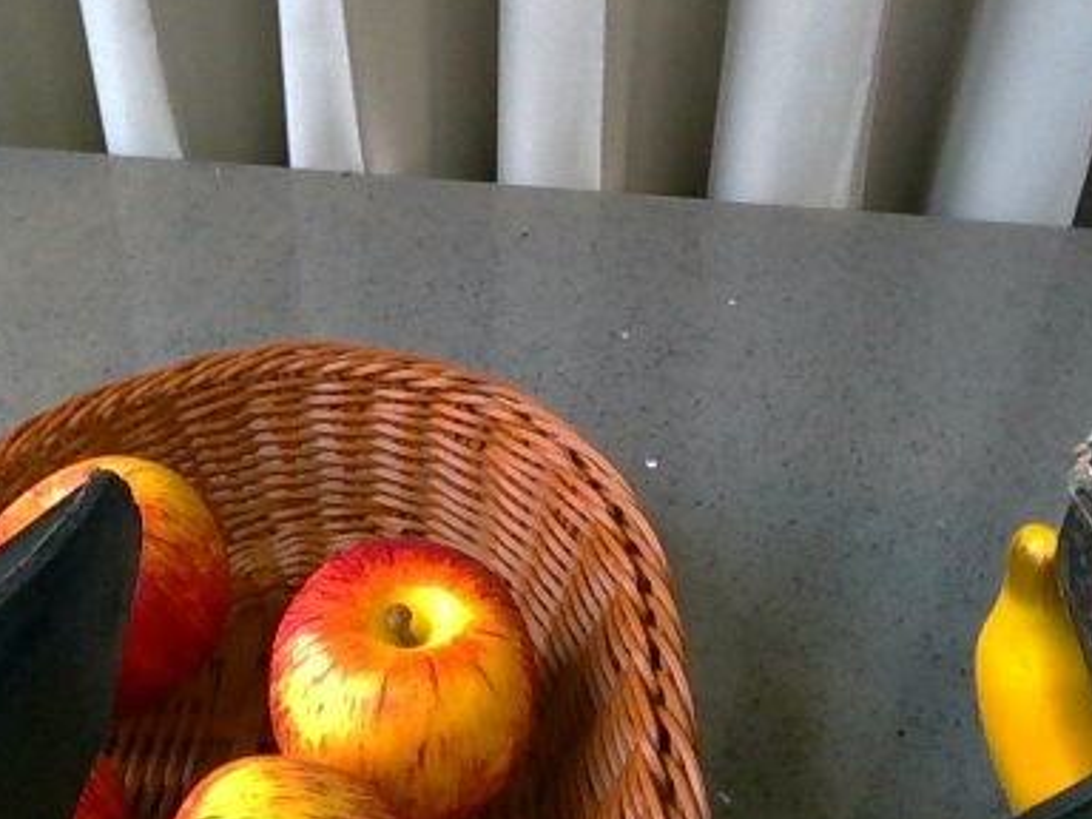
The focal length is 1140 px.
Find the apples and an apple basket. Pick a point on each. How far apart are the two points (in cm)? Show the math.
Apples: pixel (402, 672), depth ≈ 27.8 cm
Apple basket: pixel (635, 715), depth ≈ 28.5 cm
Difference in the image plane ≈ 6.0 cm
Depth difference = 28.5 − 27.8 = 0.7 cm
Straight-line distance = √(difference in the image plane² + depth difference²) = √(6.0² + 0.7²) = 6.0 cm
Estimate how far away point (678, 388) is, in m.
0.523
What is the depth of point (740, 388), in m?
0.524
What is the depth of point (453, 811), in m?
0.276
